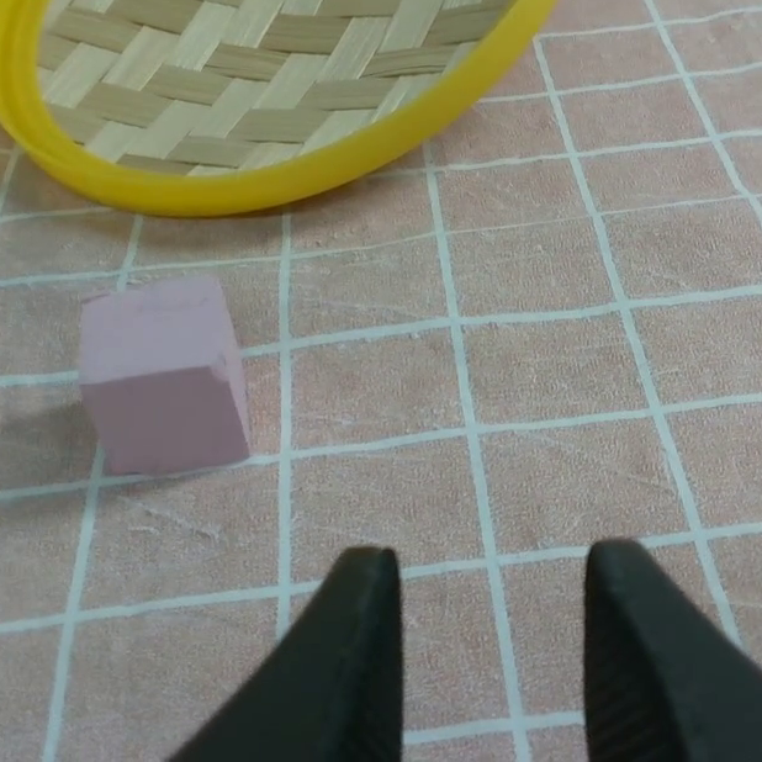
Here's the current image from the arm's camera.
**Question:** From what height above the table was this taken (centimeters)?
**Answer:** 21.3

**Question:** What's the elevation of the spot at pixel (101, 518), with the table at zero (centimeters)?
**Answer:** 0.0

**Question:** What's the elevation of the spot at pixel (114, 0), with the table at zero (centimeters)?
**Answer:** 1.9

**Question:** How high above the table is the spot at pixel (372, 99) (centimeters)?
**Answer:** 1.9

